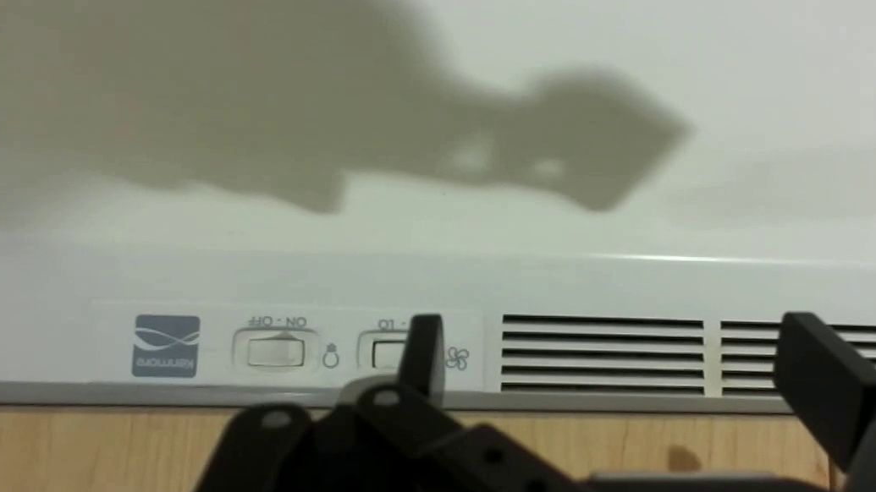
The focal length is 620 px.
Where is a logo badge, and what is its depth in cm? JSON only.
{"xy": [164, 347], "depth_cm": 23.0}
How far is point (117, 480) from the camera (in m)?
0.215
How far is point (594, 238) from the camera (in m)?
0.247
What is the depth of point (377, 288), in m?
0.239
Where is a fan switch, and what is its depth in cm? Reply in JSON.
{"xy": [387, 354], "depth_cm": 23.8}
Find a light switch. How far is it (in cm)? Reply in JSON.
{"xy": [274, 352], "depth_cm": 23.3}
